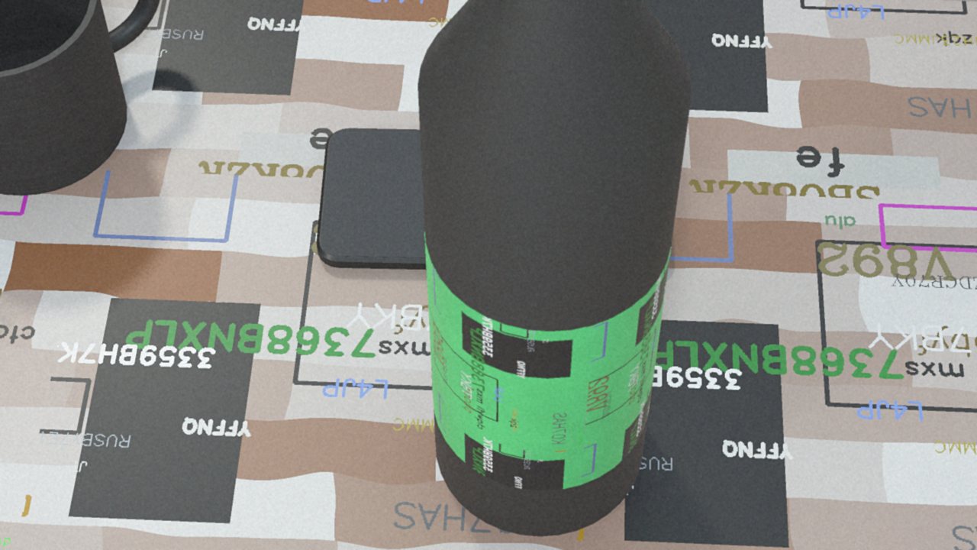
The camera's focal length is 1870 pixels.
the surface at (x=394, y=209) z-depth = 851 mm
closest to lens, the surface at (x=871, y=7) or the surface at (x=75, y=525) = The surface at (x=75, y=525)
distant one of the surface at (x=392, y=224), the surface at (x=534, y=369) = The surface at (x=392, y=224)
